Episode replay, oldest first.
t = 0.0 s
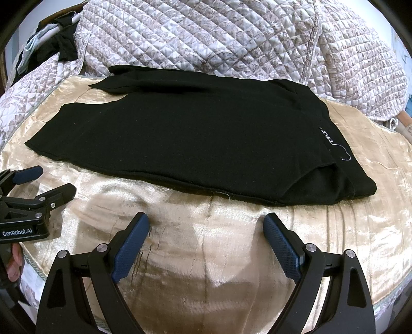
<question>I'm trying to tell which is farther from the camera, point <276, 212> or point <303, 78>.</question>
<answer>point <303, 78></answer>
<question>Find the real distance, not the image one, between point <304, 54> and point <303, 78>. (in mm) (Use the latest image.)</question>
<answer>80</answer>
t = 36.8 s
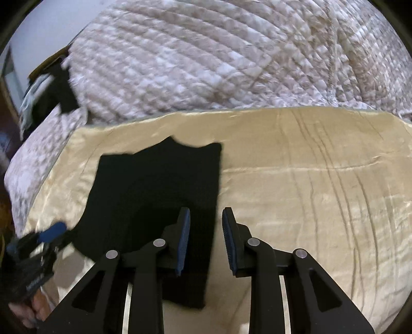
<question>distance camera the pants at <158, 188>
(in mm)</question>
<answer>178</answer>
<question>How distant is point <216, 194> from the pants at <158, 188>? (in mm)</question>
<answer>66</answer>
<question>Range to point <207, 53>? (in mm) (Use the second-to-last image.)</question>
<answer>335</answer>
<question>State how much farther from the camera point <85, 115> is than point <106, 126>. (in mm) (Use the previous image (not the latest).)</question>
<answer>45</answer>
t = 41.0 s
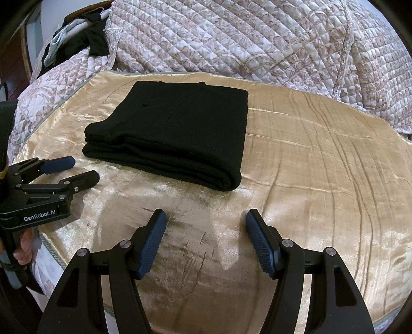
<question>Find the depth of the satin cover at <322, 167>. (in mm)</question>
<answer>145</answer>
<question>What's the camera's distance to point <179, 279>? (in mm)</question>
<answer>88</answer>
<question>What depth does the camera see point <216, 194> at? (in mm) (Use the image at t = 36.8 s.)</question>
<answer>163</answer>
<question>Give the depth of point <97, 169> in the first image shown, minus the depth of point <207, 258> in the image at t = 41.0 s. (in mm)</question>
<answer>39</answer>
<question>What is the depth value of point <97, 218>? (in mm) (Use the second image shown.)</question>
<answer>171</answer>
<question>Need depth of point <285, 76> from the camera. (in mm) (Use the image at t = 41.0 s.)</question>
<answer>345</answer>
